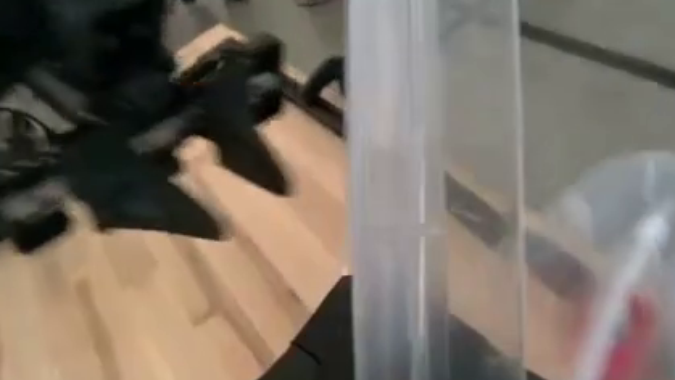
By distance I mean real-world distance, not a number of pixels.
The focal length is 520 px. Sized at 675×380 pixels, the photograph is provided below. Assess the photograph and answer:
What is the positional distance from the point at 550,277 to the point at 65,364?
0.43m

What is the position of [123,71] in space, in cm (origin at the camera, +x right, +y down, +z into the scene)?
(-11.4, -6.3, 27.9)

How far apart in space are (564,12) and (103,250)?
219.0 centimetres

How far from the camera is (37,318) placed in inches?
20.64

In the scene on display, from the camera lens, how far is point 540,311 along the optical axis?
0.36 metres

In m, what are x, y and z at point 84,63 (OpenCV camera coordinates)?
(-0.130, -0.065, 0.267)

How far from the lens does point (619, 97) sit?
71.61 inches

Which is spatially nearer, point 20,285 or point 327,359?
point 327,359

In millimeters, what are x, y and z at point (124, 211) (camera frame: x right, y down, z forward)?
(-109, 11, 263)

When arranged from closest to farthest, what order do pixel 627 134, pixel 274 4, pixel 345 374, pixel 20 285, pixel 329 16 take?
1. pixel 345 374
2. pixel 20 285
3. pixel 627 134
4. pixel 329 16
5. pixel 274 4

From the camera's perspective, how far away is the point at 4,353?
50.3cm

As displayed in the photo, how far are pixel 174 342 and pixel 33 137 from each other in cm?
25.0

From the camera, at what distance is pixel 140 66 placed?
0.941ft

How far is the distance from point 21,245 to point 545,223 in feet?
1.13

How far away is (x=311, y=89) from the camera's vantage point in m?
0.60

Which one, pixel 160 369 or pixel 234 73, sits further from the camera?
pixel 160 369

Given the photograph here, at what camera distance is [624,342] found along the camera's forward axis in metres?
0.33

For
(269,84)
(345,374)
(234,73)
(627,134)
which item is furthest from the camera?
(627,134)

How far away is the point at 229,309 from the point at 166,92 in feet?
0.75

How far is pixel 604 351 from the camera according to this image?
1.067 feet

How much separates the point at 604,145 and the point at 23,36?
1.74 m

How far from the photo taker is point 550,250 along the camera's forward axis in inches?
14.94

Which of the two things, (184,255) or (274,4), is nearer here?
(184,255)
